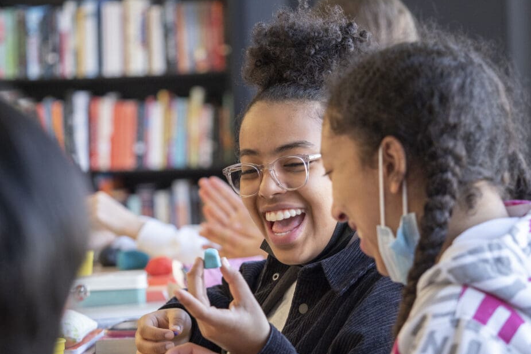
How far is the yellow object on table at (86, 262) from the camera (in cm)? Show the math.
Opposite edges: (92, 250), (82, 277)
Actual span ≈ 7.3 cm
Span in pixels = √((92 - 82)² + (277 - 250)²) = 29 px
Focal length ≈ 730 px
Depth = focal length · actual span / span in pixels = 730 · 7.3 / 29 = 183.8 cm
